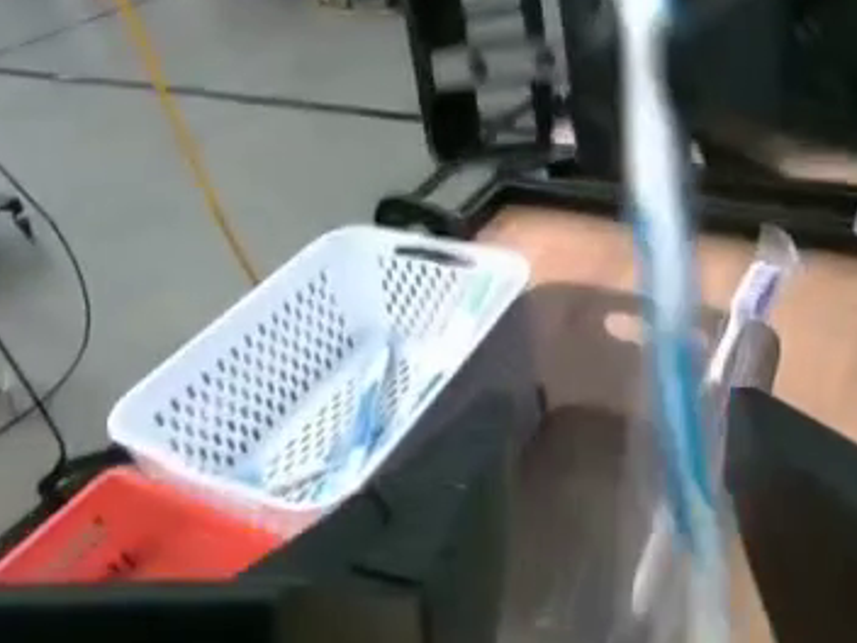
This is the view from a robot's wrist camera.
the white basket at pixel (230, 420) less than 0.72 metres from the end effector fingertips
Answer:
Yes.
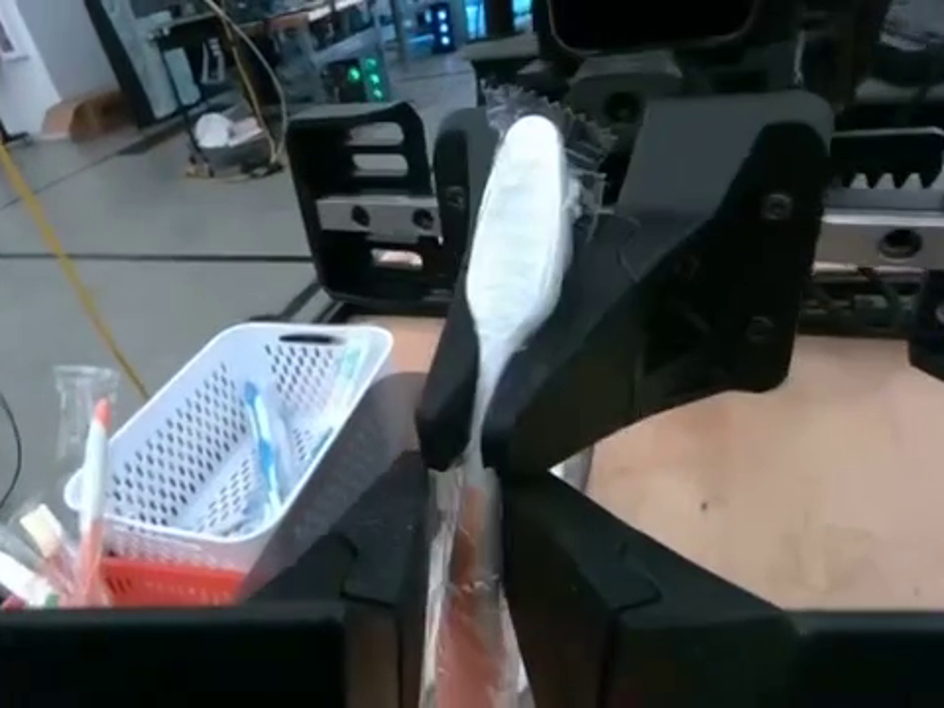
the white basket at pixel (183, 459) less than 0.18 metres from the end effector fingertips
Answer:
No.
